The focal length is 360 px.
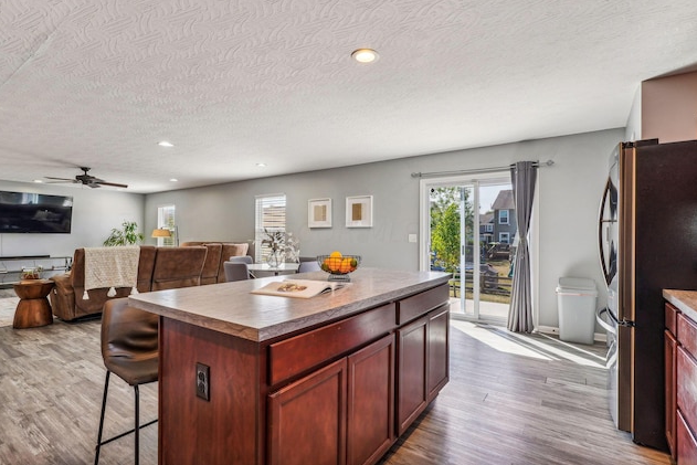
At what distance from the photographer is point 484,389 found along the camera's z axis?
8.96ft

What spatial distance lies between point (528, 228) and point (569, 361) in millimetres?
1630

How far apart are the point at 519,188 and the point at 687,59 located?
6.83 feet

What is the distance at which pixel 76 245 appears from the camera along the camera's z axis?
28.7ft

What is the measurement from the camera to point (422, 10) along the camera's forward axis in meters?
1.85

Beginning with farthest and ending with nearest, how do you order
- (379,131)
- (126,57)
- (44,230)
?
1. (44,230)
2. (379,131)
3. (126,57)

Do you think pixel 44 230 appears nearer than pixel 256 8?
No

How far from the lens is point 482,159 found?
4699mm

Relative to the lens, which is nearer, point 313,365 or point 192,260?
point 313,365

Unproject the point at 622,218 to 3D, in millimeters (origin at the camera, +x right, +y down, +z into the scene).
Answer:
(1563, -82, 2037)

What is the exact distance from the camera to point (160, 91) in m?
2.89

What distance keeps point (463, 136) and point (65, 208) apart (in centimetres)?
911

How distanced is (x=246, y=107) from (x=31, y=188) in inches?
309

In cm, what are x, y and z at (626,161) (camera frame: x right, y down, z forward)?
(158, -40, 202)

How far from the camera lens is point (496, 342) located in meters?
3.88

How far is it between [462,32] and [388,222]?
3594mm

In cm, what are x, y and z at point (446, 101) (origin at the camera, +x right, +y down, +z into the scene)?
(86, -115, 311)

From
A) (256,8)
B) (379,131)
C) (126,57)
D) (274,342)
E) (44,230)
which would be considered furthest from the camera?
(44,230)

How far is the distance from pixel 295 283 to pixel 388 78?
1729mm

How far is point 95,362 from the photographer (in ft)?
10.5

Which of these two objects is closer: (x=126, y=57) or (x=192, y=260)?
(x=126, y=57)

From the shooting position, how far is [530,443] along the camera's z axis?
2.03m

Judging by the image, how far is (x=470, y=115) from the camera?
11.4ft
